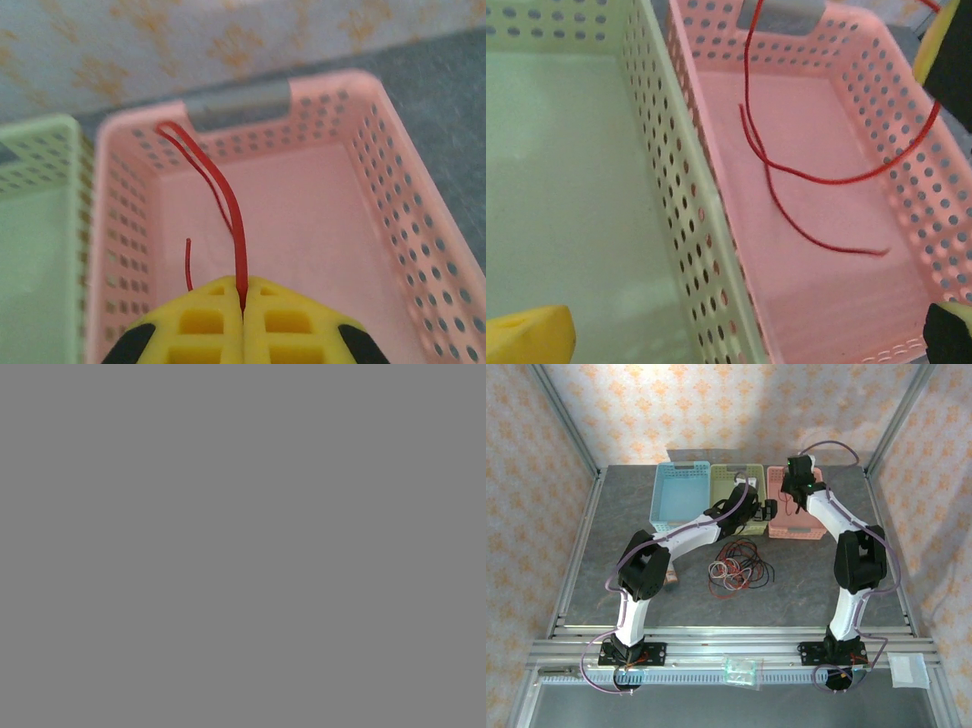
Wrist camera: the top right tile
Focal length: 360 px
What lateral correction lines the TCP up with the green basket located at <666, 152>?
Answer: left by 5.2 centimeters
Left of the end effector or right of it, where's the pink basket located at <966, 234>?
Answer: right
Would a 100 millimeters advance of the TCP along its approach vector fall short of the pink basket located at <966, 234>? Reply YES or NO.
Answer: YES
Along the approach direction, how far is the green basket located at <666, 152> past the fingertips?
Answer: 14.4 centimeters
